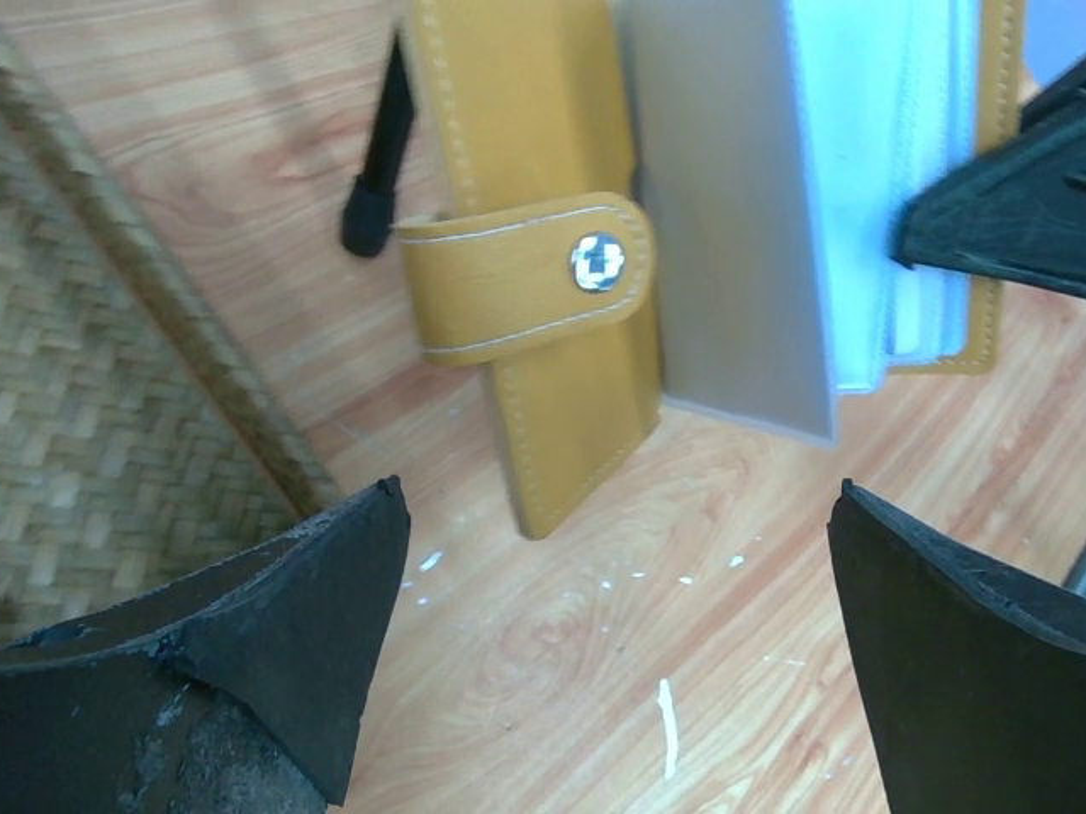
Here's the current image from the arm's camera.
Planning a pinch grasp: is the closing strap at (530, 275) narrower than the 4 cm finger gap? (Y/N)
Y.
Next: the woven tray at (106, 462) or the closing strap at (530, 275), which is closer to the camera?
The closing strap.
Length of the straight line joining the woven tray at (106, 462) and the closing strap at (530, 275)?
Approx. 0.171 m.
